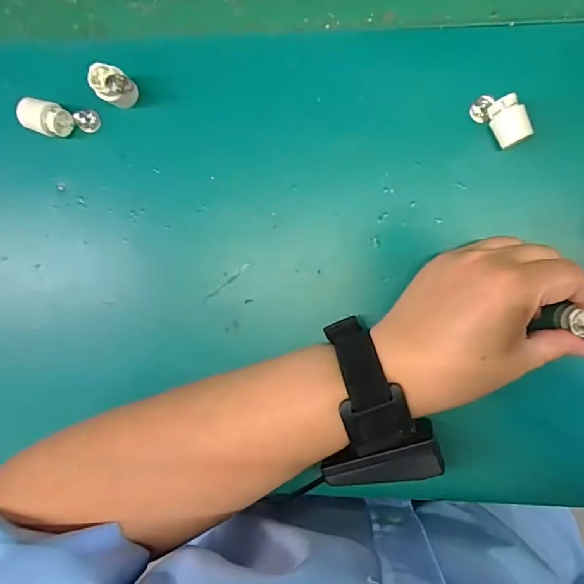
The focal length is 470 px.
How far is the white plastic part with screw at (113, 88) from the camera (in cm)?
30.6
